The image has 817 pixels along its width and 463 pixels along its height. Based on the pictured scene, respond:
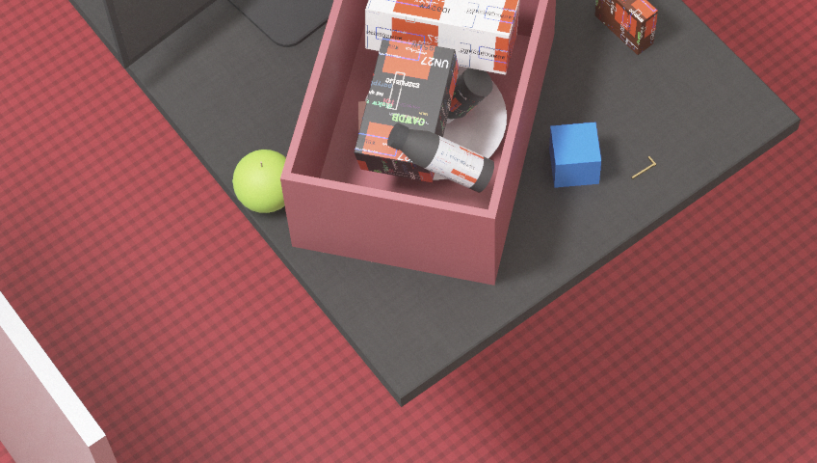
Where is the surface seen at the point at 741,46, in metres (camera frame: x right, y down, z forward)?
(0.617, -0.342, 3.755)

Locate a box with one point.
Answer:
(449, 27)

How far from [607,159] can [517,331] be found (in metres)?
0.938

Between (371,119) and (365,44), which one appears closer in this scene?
(371,119)

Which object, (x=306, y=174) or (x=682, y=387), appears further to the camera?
(x=682, y=387)

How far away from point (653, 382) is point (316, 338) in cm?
58.2

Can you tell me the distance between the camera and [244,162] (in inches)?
99.70

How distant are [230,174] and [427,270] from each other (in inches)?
11.48

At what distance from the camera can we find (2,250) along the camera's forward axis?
360.2 centimetres

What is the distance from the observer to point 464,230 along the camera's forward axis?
240.5 cm

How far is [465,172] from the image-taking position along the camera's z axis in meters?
2.407

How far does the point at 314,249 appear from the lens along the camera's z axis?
2.542 metres

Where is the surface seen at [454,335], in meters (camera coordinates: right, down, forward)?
(0.056, 0.127, 2.483)

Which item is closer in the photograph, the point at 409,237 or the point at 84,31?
the point at 409,237

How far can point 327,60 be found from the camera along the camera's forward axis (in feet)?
8.183

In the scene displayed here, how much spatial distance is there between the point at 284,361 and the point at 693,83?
3.610 ft

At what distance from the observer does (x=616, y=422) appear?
11.168ft

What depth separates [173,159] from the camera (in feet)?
12.073
